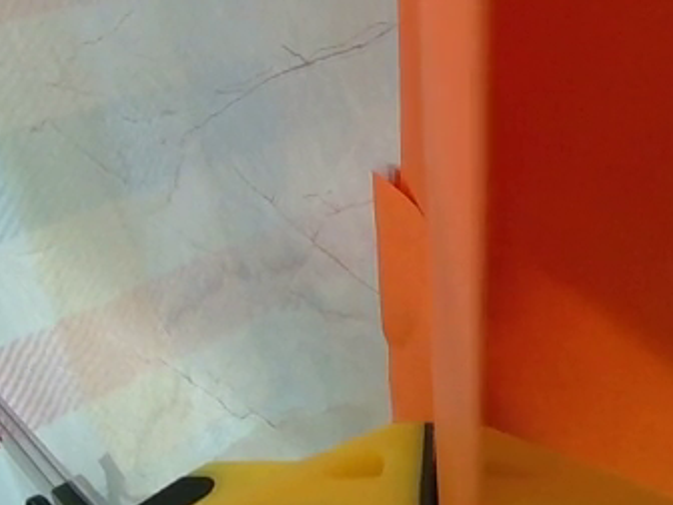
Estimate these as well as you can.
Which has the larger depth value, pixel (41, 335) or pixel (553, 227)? Pixel (41, 335).
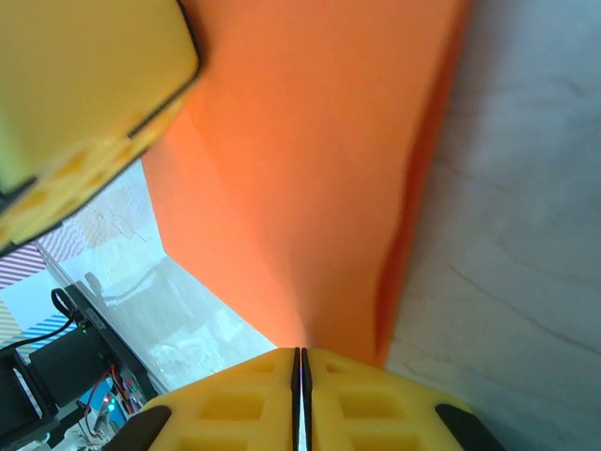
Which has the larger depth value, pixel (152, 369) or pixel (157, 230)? Pixel (152, 369).
